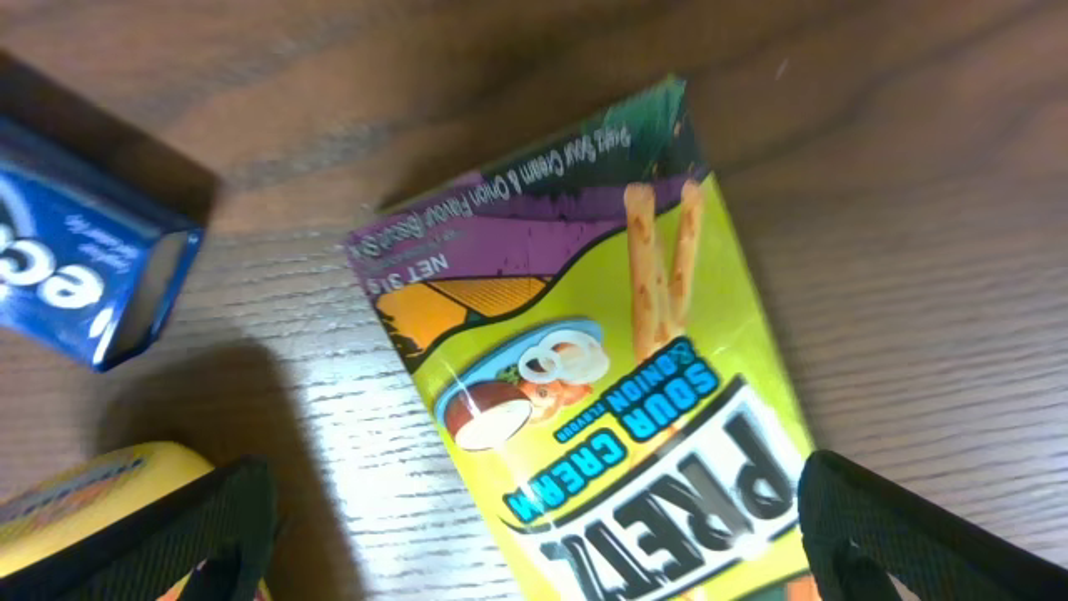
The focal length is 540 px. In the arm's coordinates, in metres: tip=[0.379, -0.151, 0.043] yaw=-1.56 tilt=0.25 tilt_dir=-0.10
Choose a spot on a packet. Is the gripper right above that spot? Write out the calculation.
Packet: at (554, 276)
Spot straight below the gripper: (526, 444)
Offset right in the picture ≈ 0.006 m
Offset up in the picture ≈ 0.036 m
Picture right, in the arm's axes = (cos(yaw), sin(yaw)) = (cos(-1.56), sin(-1.56)) = (0.011, -1.000)
Picture up, in the arm's axes = (-sin(yaw), cos(yaw)) = (1.000, 0.011)
Move = offset right × picture right + offset up × picture up = 0.006 × (0.011, -1.000) + 0.036 × (1.000, 0.011) = (0.036, -0.006) m
Goal = tip + move = (0.379, -0.151) + (0.036, -0.006) = (0.415, -0.157) m
Length of the move = √(0.036² + (-0.006)²) = 0.036 m
Lined up (within 0.02 m)? 0.036 ≥ 0.02, so no
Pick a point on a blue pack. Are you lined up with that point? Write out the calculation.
Blue pack: at (97, 249)
Spot straight below the gripper: (526, 444)
Offset right in the picture ≈ -0.094 m
Offset up in the picture ≈ 0.040 m
Picture right, in the arm's axes = (cos(yaw), sin(yaw)) = (cos(-1.56), sin(-1.56)) = (0.011, -1.000)
Picture up, in the arm's axes = (-sin(yaw), cos(yaw)) = (1.000, 0.011)
Move = offset right × picture right + offset up × picture up = -0.094 × (0.011, -1.000) + 0.040 × (1.000, 0.011) = (0.039, 0.094) m
Goal = tip + move = (0.379, -0.151) + (0.039, 0.094) = (0.418, -0.057) m
Length of the move = √(0.039² + 0.094²) = 0.102 m
Lined up (within 0.02 m)? 0.102 ≥ 0.02, so no
